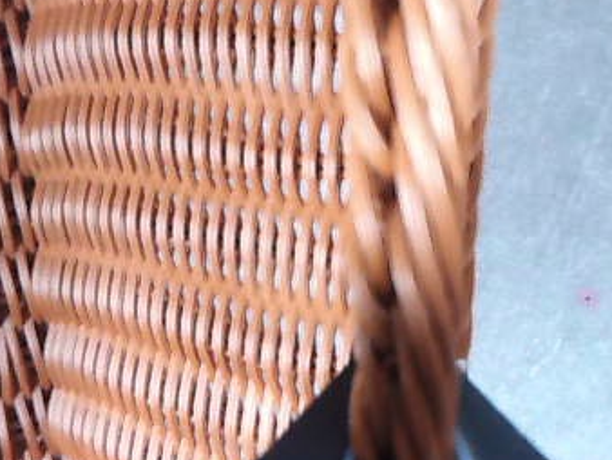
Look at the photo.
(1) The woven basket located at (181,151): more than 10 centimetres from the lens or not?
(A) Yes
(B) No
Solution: A
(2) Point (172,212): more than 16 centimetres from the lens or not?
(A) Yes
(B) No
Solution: A
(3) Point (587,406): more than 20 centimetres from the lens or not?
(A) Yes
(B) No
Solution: A
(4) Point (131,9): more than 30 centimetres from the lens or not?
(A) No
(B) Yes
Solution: A
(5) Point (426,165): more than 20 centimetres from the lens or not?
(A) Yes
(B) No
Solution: B
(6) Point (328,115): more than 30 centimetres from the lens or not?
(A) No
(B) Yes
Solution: A
